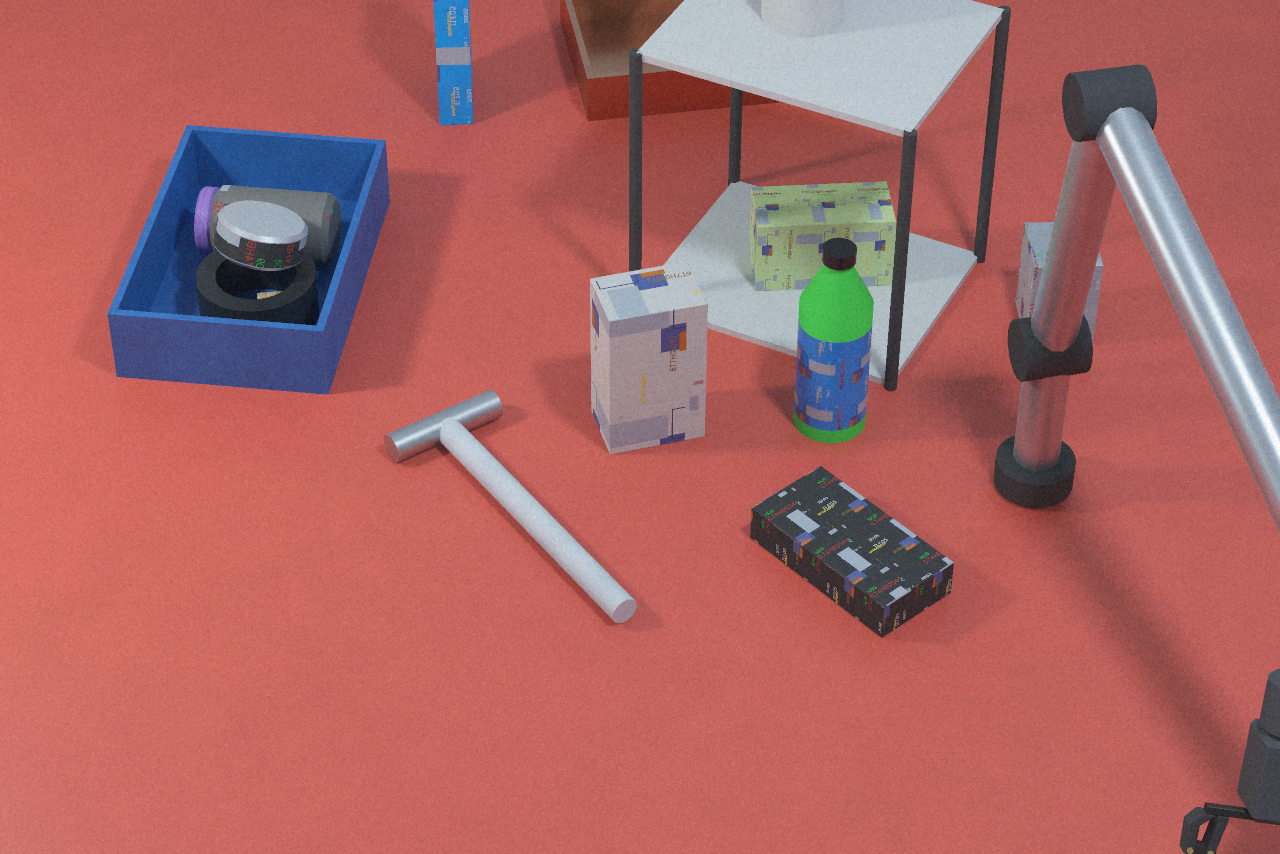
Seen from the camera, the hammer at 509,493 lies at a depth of 2.5 m.
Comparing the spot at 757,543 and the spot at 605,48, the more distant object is the spot at 605,48.
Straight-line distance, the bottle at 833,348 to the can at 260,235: 0.5 m.
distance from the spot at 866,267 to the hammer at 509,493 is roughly 0.5 m
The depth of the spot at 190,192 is 2.9 m.
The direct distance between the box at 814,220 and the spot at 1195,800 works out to 0.7 m.
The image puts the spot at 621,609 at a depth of 2.4 m.
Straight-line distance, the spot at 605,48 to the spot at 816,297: 0.7 m.
